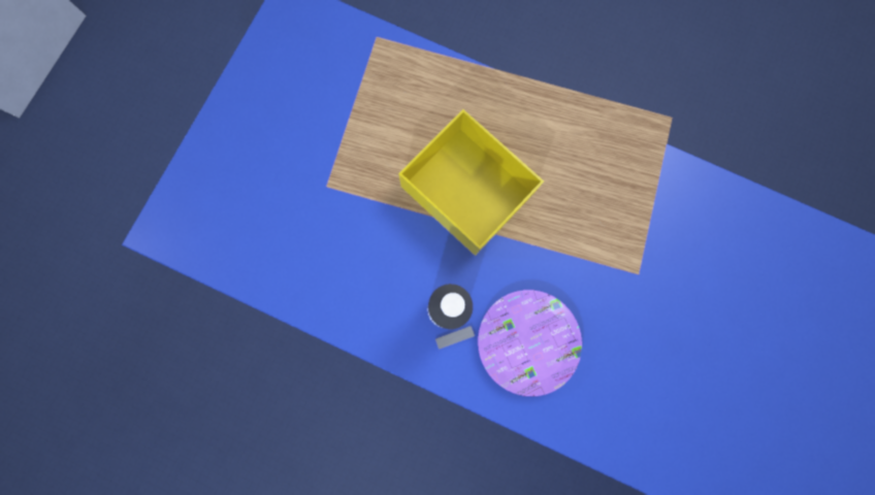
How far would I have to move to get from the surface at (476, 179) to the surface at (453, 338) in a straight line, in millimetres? 281
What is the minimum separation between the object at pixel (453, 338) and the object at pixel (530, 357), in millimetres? 11
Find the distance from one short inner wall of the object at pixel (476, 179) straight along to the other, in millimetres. 173
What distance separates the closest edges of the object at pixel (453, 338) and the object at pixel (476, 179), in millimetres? 121
